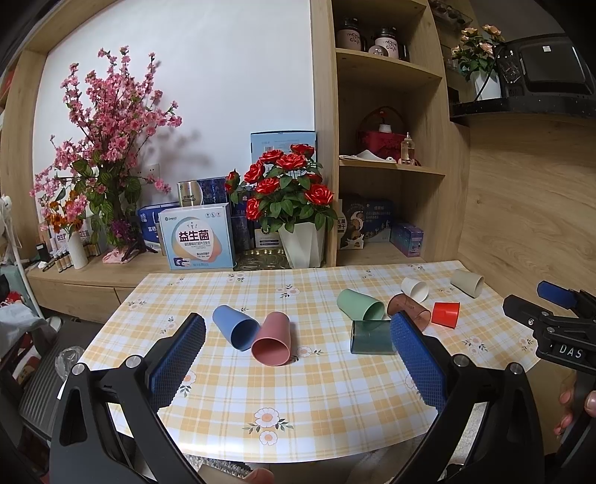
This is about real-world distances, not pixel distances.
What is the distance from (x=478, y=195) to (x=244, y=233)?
94.1cm

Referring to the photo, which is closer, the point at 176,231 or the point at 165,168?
the point at 176,231

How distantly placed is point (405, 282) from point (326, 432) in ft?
1.47

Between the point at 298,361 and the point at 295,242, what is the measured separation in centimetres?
41.4

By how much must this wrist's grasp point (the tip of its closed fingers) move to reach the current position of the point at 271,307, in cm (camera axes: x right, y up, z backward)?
(-6.4, -11.7, -43.8)

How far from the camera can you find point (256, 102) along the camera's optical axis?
0.86m

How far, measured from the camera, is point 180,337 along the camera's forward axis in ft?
0.27

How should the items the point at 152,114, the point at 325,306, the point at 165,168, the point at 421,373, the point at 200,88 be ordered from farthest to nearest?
the point at 165,168, the point at 200,88, the point at 152,114, the point at 325,306, the point at 421,373

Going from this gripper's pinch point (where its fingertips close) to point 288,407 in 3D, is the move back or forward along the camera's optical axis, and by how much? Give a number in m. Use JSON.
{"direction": "forward", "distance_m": 0.173}

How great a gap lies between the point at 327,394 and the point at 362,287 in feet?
1.21

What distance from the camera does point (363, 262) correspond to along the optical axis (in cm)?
85.4

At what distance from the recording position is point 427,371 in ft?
0.23

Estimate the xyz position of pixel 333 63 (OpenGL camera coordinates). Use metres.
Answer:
(0.111, 0.547, -0.515)

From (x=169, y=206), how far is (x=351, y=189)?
33.21 inches

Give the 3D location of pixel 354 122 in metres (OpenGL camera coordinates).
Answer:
(0.257, 0.555, -0.890)

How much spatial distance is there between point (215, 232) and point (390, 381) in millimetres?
702

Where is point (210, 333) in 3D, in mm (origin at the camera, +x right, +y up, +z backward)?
(-194, -194, -467)

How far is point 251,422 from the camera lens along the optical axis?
10.76 inches

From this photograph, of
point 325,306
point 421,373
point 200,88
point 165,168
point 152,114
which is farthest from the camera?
point 165,168

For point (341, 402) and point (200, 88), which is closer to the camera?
point (341, 402)

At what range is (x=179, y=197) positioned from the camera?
82.9cm

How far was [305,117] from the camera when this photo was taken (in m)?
0.90

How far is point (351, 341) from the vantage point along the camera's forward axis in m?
0.44

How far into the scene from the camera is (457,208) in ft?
2.31

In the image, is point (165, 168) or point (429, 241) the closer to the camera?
point (429, 241)

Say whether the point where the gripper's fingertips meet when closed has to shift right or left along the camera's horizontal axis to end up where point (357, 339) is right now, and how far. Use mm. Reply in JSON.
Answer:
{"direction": "right", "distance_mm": 111}

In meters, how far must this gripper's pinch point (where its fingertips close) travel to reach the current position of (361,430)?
0.29
